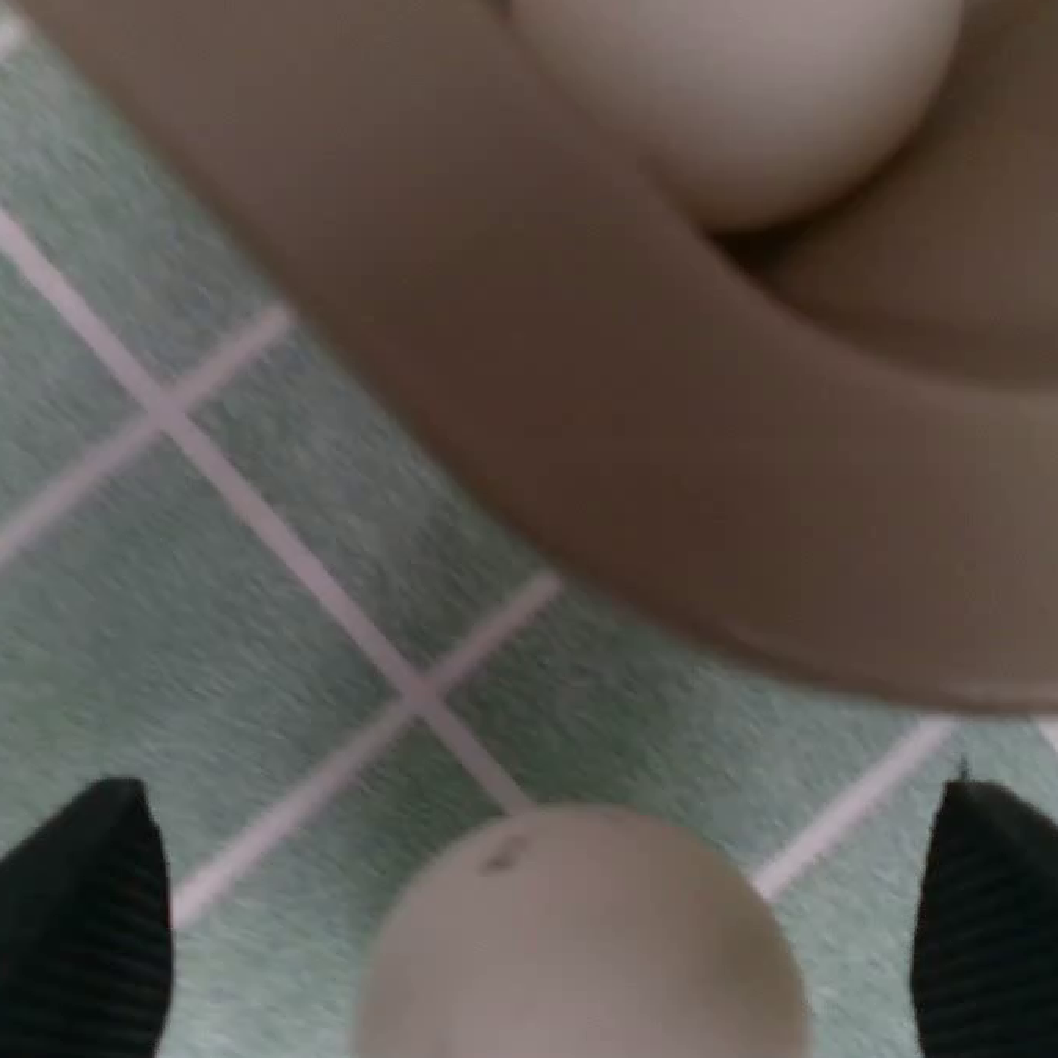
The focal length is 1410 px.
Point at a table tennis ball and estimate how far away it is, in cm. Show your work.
Position in the image: (578, 950)
Endpoints: (375, 942), (785, 942)
Span in the image = 785 - 375 = 410 px
Actual span ≈ 3.5 cm
Depth = focal length * actual span / span in the image = 1410 * 3.5 / 410 = 12.0 cm
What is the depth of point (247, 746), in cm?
14.5
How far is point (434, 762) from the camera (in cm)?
14.7
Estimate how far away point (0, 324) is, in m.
0.145
